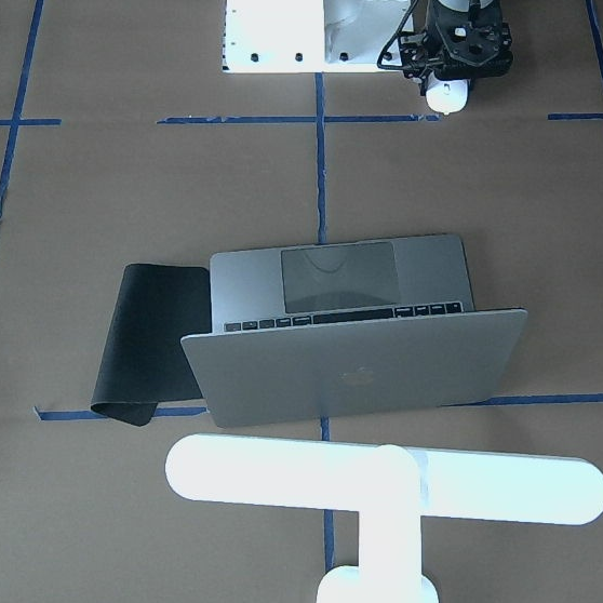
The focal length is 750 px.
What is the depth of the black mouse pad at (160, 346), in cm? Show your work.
Edges: (140, 427), (181, 264)
Actual span: about 19.9 cm
Span in the image = sqrt((181 - 140)^2 + (427 - 264)^2) = 168 px
Depth = focal length * actual span / span in the image = 750 * 19.9 / 168 = 88.8 cm
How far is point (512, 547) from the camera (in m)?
0.781
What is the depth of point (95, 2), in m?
1.065
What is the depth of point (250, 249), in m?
0.908
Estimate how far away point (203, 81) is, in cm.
101.6
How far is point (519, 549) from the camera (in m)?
0.781
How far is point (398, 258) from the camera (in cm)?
90.7
